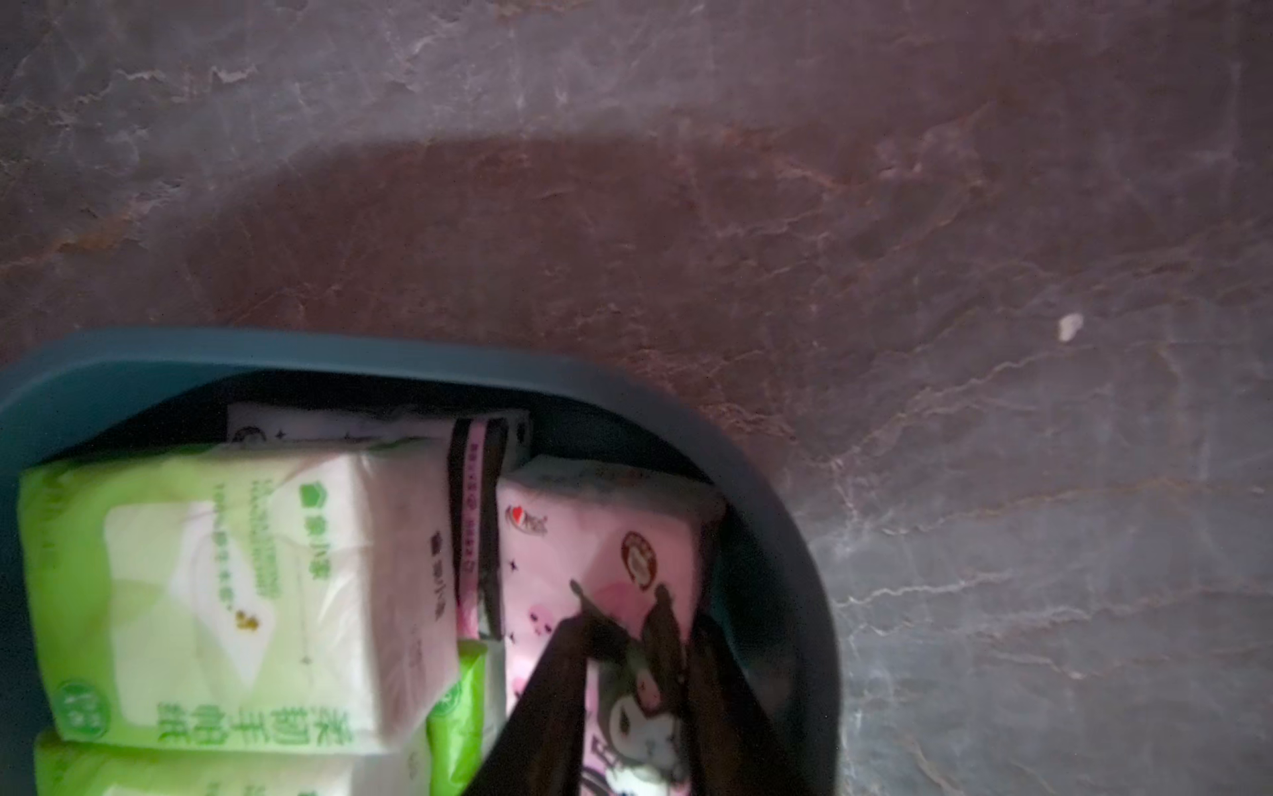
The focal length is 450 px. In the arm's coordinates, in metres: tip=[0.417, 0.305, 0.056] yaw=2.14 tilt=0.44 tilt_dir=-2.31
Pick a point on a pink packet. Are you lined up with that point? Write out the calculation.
Pink packet: at (605, 538)
Spot straight below the gripper: (630, 644)
Offset right in the image ≈ -0.003 m
Offset up in the image ≈ 0.025 m
Image right, in the arm's axes = (cos(yaw), sin(yaw)) = (cos(2.14), sin(2.14)) = (-0.539, 0.842)
Image up, in the arm's axes = (-sin(yaw), cos(yaw)) = (-0.842, -0.539)
Move = offset right * image right + offset up * image up = -0.003 * (-0.539, 0.842) + 0.025 * (-0.842, -0.539) = (-0.019, -0.016) m
New position = tip + move = (0.417, 0.305) + (-0.019, -0.016) = (0.398, 0.289) m
Length of the move = sqrt((-0.019)^2 + (-0.016)^2) = 0.025 m
Lined up (within 0.02 m)? 0.025 >= 0.02, so no
